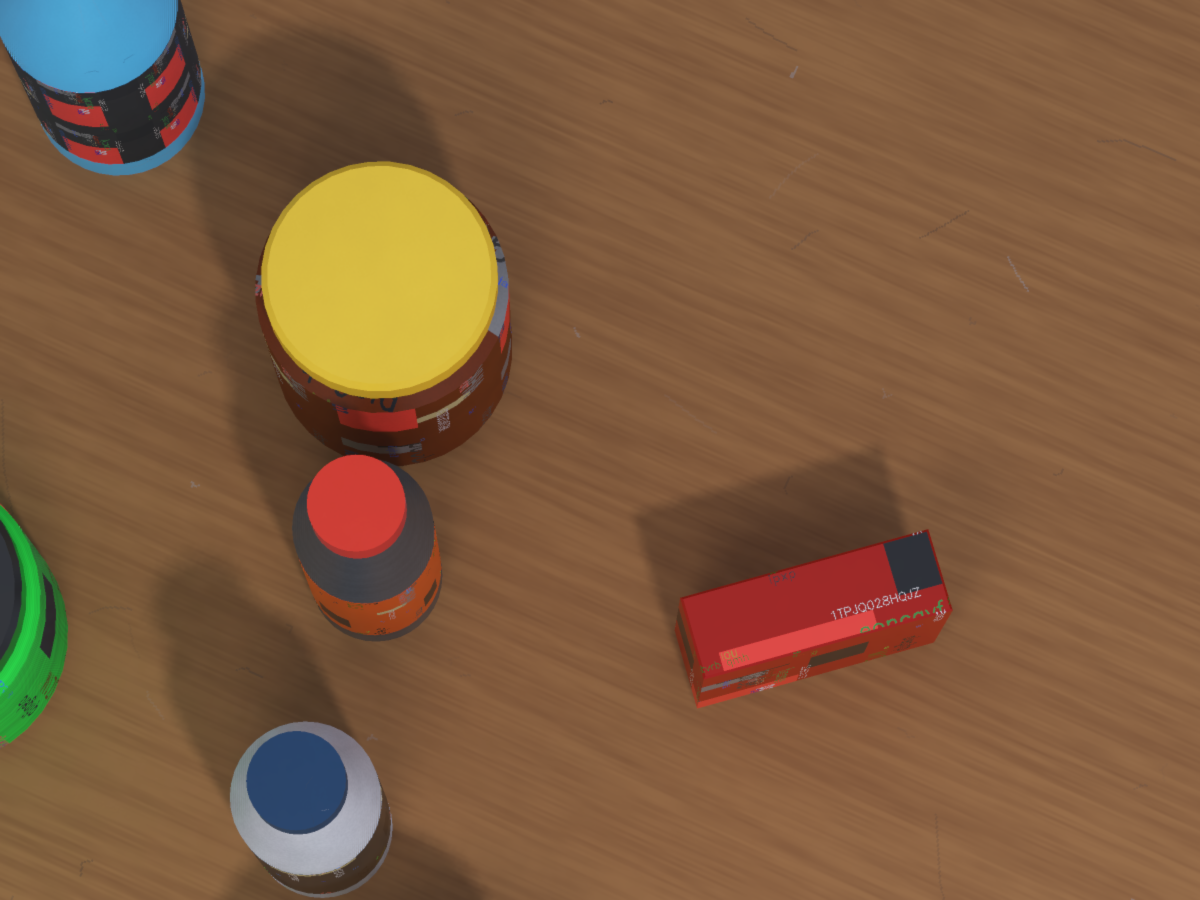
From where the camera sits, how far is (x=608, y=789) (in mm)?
1390

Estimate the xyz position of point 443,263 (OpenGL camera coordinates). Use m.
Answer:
(-0.049, 0.059, -1.306)

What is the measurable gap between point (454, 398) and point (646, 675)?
0.427 ft

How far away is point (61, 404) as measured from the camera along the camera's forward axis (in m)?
1.41

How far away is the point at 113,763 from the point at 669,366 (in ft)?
0.76

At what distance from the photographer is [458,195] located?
4.300 feet

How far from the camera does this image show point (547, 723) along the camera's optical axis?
1.39m

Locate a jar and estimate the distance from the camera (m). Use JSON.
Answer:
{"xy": [386, 312], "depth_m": 1.303}

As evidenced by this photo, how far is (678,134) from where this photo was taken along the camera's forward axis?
1.43m

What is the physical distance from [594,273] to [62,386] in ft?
0.61

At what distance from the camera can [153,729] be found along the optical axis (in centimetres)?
139.3

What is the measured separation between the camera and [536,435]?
4.636 feet

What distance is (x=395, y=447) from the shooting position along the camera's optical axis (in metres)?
1.37

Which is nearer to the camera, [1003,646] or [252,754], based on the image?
[252,754]

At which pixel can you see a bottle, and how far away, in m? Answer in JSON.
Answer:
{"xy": [368, 548], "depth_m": 1.266}

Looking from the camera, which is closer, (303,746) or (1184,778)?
(303,746)

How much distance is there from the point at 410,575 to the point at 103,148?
0.649 ft

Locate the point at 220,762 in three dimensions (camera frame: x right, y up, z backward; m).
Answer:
(-0.127, -0.104, -1.391)
